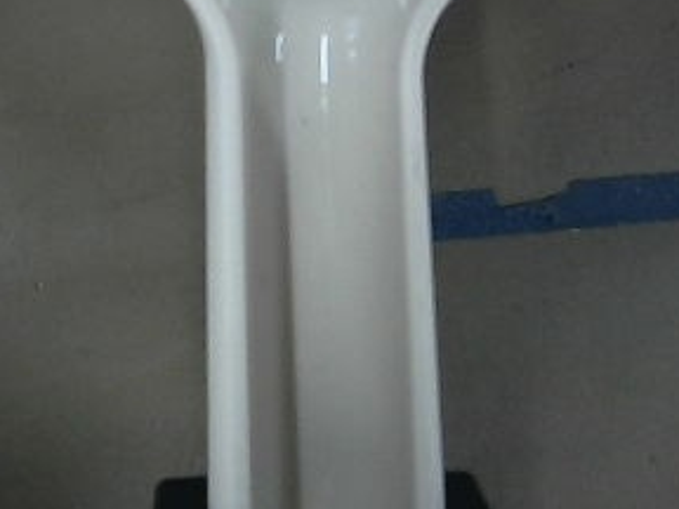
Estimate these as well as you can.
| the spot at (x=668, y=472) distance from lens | 24.6 cm |
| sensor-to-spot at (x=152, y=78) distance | 21.7 cm |
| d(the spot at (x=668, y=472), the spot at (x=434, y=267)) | 6.7 cm |
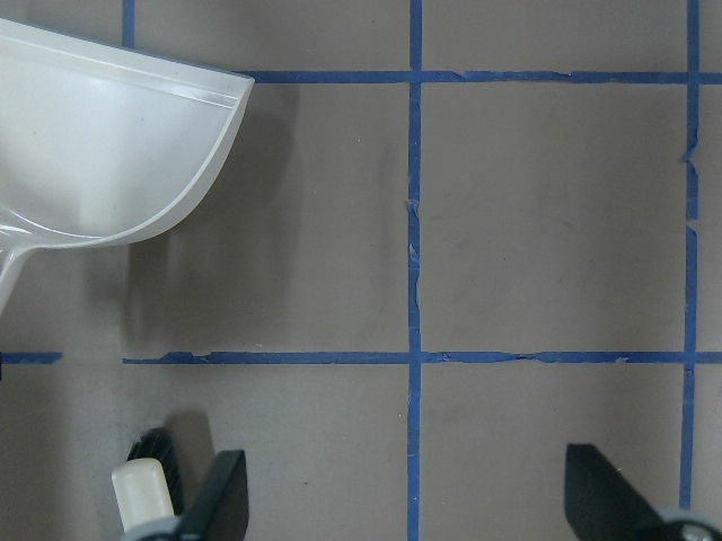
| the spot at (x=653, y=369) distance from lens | 45.1 cm |
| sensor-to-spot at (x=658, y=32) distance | 44.2 cm |
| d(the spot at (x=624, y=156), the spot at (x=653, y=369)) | 18.5 cm |
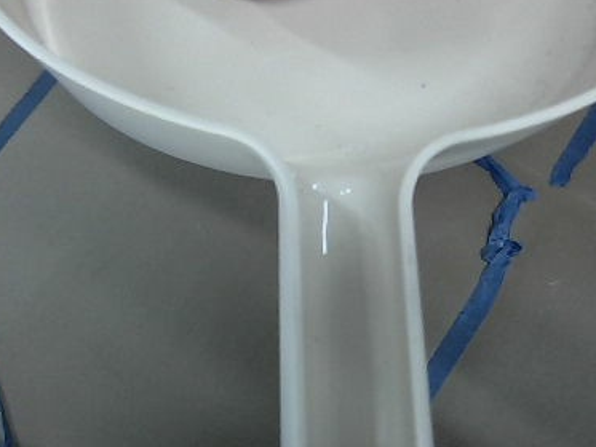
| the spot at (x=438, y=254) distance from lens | 33.6 cm |
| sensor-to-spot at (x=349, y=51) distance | 22.9 cm |
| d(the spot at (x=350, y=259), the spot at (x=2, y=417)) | 22.7 cm |
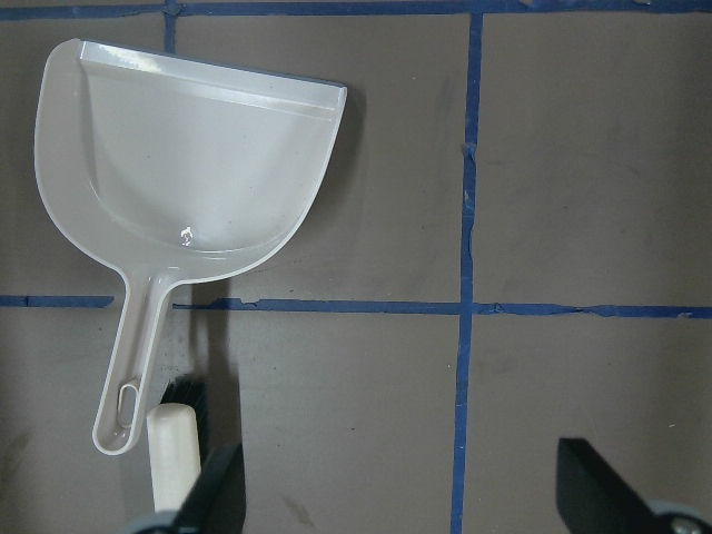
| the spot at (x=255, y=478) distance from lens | 46.1 cm |
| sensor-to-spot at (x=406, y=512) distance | 45.9 cm |
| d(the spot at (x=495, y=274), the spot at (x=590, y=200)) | 9.5 cm |
